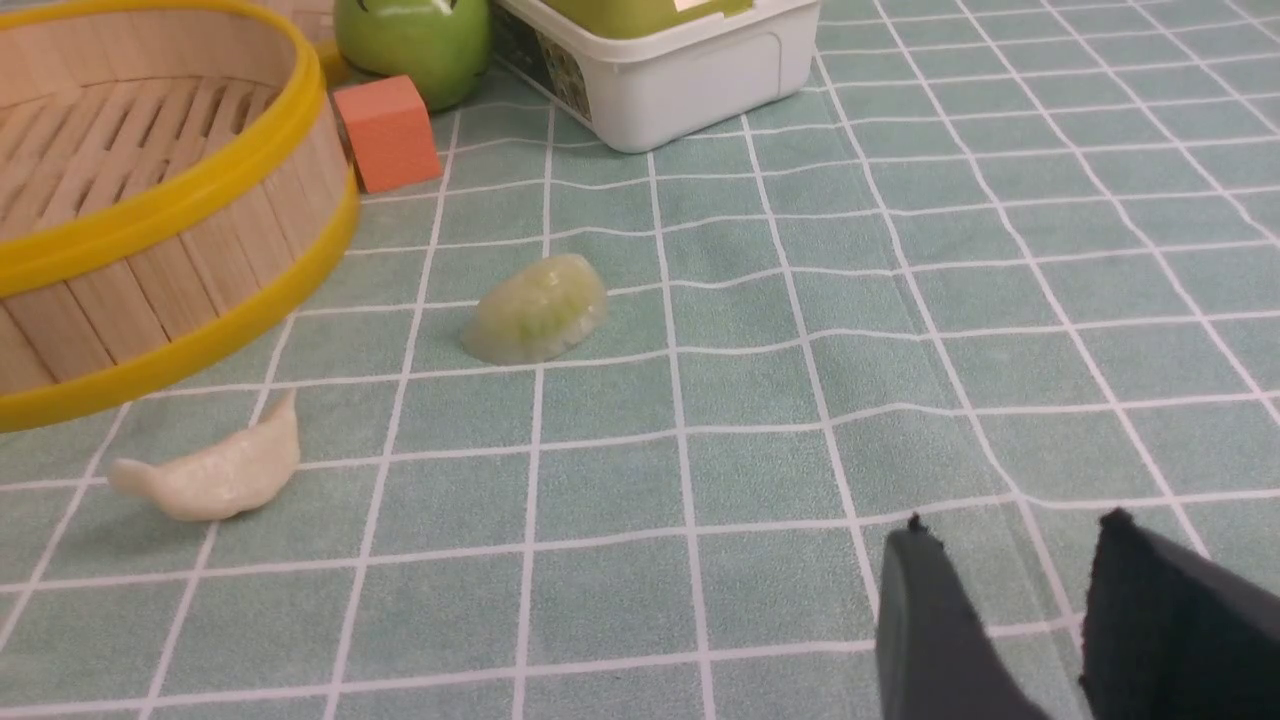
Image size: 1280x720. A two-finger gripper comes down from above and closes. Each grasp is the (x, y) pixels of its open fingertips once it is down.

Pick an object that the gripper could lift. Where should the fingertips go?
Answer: [[113, 579], [340, 382]]

